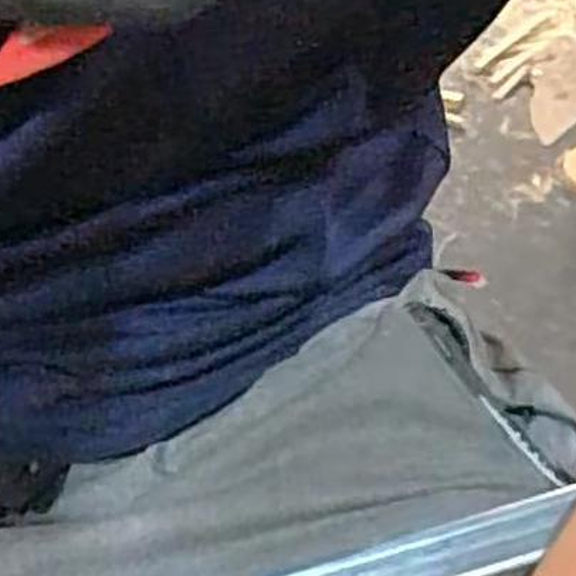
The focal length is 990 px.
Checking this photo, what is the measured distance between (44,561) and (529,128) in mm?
798

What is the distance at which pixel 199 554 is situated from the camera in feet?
1.221

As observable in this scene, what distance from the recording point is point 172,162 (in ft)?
1.120

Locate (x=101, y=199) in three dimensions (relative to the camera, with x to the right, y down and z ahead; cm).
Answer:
(-6.6, -3.1, 34.5)

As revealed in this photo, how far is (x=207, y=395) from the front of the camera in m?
0.425

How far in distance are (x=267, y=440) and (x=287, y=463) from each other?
13mm

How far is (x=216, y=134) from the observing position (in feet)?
1.097

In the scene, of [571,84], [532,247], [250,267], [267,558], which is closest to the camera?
[267,558]

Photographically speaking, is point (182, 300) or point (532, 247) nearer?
point (182, 300)

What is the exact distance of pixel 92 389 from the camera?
1.352 feet

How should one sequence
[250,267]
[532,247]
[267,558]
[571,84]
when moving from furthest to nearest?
[571,84] > [532,247] > [250,267] > [267,558]

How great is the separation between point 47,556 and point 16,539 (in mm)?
14

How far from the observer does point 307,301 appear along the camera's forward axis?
427mm

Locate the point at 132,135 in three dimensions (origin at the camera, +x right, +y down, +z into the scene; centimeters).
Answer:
(-5.0, -4.9, 31.6)

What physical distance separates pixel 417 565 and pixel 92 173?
0.527 feet

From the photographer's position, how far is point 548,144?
3.384ft

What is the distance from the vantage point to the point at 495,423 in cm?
38.6

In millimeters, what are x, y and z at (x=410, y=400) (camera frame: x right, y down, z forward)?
(48, 44, 392)

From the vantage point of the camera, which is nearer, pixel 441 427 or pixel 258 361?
pixel 441 427

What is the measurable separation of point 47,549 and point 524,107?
81.4 cm

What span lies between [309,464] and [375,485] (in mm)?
26

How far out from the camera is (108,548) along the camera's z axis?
37.0 centimetres

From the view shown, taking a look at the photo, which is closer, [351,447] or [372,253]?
[351,447]
